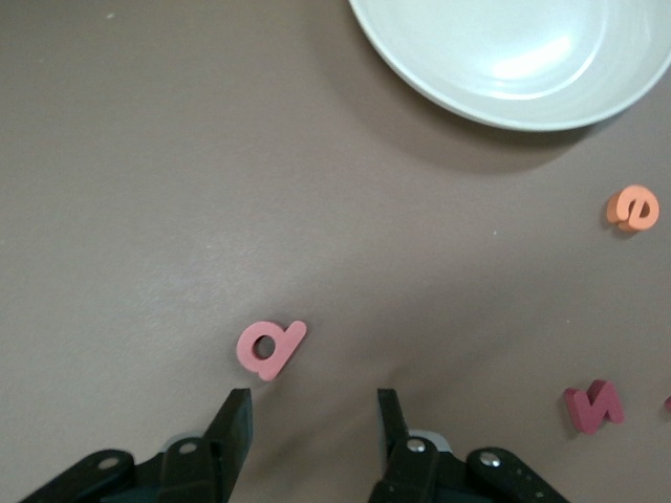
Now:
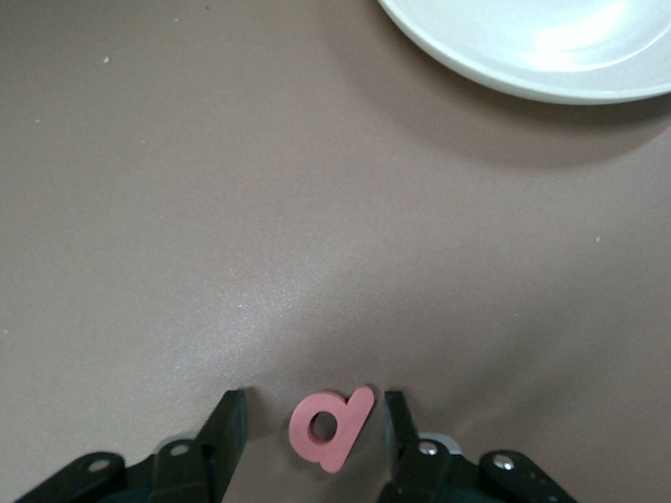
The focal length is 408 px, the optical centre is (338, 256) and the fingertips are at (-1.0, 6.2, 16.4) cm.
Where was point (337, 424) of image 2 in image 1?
[275, 346]
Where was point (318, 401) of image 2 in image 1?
[262, 327]
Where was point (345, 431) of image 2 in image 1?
[281, 351]
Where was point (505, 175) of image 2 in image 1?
[435, 173]
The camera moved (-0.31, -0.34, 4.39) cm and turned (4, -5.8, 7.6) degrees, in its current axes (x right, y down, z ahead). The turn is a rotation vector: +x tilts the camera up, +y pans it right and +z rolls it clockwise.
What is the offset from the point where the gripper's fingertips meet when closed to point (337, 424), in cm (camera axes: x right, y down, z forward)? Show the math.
In image 1: (275, 346)
Lens distortion: small
Corrected for the turn = (275, 346) rotated by (-4, 5.8, -7.6) degrees = (330, 380)
Parallax in y = 380 - 424 = -44 px
Pixels from centre = 380 - 256 = 124 px
Depth = (focal length × move down - pixels from centre × move ahead) / parallax = (408 × (-0.34) - 124 × 4.39) / (-44) = (-138.72 - 544.36) / (-44) = -683.08 / (-44) = 15.5 cm
Right of the camera = (x - centre x) × depth / focal length = (337 - 338) × 15.5 / 408 = 0.0 cm
Down from the camera = (y - centre y) × depth / focal length = (424 - 256) × 15.5 / 408 = 6.4 cm
From the fingertips = (right, down, depth) - fingertips = (0.0, 6.4, 15.5) - (-1.0, 6.2, 16.4) = (1.0, 0.2, -0.9) cm
Would closing now pinch that exact spot? yes
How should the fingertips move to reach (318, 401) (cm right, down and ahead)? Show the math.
In image 1: (262, 327)
Lens distortion: small
Corrected for the turn = (262, 327) rotated by (-4, 5.8, -7.6) degrees = (315, 362)
Parallax in y = 362 - 401 = -39 px
Pixels from centre = 362 - 256 = 106 px
Depth = (focal length × move down - pixels from centre × move ahead) / parallax = (408 × (-0.34) - 106 × 4.39) / (-39) = (-138.72 - 465.34) / (-39) = -604.06 / (-39) = 15.5 cm
Right of the camera = (x - centre x) × depth / focal length = (318 - 338) × 15.5 / 408 = -0.8 cm
Down from the camera = (y - centre y) × depth / focal length = (401 - 256) × 15.5 / 408 = 5.5 cm
From the fingertips = (right, down, depth) - fingertips = (-0.8, 5.5, 15.5) - (-1.0, 6.2, 16.4) = (0.2, -0.7, -0.9) cm
Would closing now pinch that exact spot? yes
